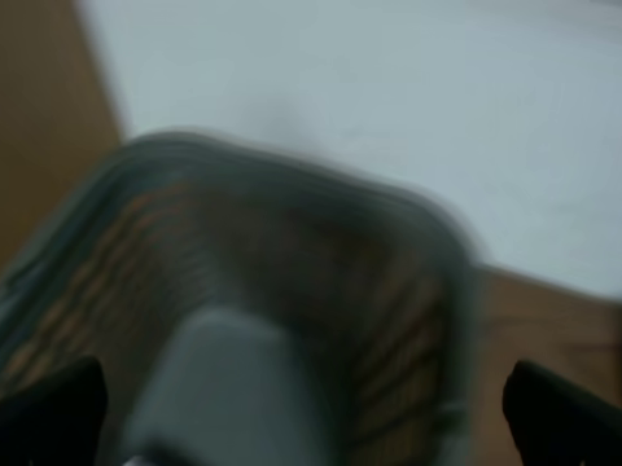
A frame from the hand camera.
Prompt: How far are point (336, 97) and point (500, 97) from each other? Use millimetres. Return JSON.
Response: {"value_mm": 178}

Prompt: how far away is point (38, 352) from point (305, 377)
Use millimetres. Return JSON.
Response: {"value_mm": 288}

Prompt: Of point (305, 377) and point (9, 373), is the latter farther from the camera? Return JSON.
Response: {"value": false}

Prompt: Relative to the camera, is point (38, 352) farther off than point (336, 97)? Return JSON.
Response: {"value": false}

Prompt: Depth reading at point (531, 337)? Use millimetres. Return JSON.
Response: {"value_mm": 585}

Prompt: Along the viewing direction, how far away is point (46, 370)? Use millimetres. Return JSON.
Response: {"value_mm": 307}

Prompt: Roughly how far is point (531, 337) from point (9, 373) in the actual scene? Use millimetres. Return JSON.
Response: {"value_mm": 597}

Prompt: What distance separates point (500, 97) from the camera? Use millimetres. Return JSON.
Response: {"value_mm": 439}

